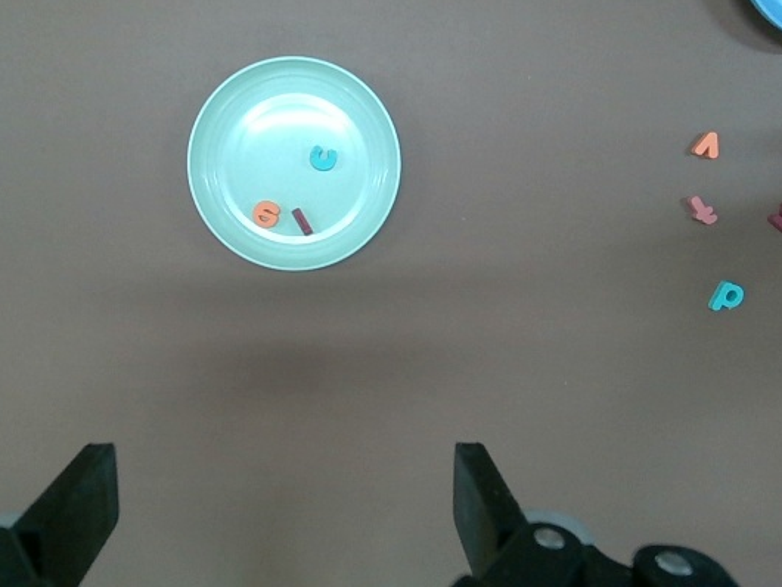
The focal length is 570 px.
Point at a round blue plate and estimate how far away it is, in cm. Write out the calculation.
Pixel: (286, 106)
Edges: (218, 88), (370, 239)
Apparent size = √((370 - 218)² + (239 - 88)²) = 214 px
True size ≈ 19.8 cm
Distance from the camera = focal length · true size / apparent size = 570 · 19.8 / 214 = 52.7 cm
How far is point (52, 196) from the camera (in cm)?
55.7
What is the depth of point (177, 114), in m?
0.55
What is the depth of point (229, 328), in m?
0.57
